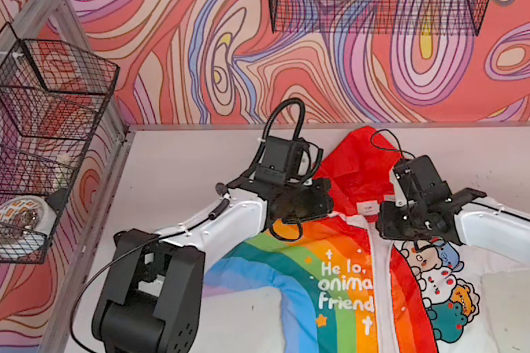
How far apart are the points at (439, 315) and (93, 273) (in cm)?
67.3
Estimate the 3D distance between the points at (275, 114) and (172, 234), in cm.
28.6
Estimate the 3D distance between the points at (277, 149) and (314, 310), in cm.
32.5
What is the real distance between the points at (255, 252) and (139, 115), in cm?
50.4
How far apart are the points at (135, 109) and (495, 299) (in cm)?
92.3
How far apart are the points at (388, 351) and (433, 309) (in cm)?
11.6
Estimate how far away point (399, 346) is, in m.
0.880
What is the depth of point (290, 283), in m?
0.942
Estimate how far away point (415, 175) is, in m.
0.773
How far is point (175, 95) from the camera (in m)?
1.198
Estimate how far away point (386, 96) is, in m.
1.207
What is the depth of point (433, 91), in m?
1.198
